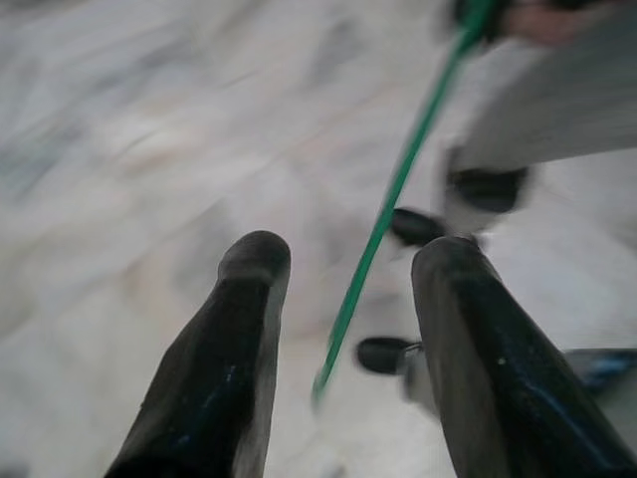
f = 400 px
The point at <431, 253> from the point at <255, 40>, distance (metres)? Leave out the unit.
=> 0.901
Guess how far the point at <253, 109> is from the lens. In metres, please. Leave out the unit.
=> 0.847
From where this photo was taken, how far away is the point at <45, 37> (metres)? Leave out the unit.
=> 0.871
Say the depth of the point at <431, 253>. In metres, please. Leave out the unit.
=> 0.096
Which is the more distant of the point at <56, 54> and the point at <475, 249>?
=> point at <56, 54>
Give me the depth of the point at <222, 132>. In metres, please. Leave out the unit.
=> 0.844
